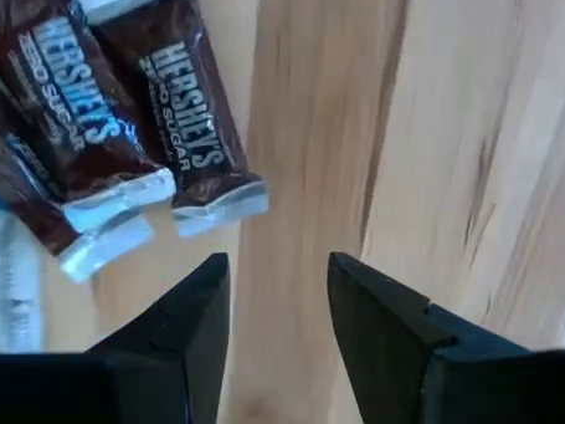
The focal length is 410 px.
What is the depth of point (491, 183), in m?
0.136
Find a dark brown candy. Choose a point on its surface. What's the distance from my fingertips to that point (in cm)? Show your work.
Where the fingertips would meet: pixel (286, 270), depth ~ 10.9 cm
Dark brown candy: pixel (154, 37), depth ~ 10.7 cm
Ahead = object depth - fingertip depth = 10.7 - 10.9 = -0.2 cm
Right of the fingertips ~ -3.5 cm
Down from the fingertips ~ -6.2 cm
Total distance = sqrt(ahead**2 + right**2 + down**2) = sqrt((-0.2)**2 + (-3.5)**2 + (-6.2)**2) = 7.1 cm
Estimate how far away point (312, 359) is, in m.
0.162
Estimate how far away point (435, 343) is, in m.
0.061
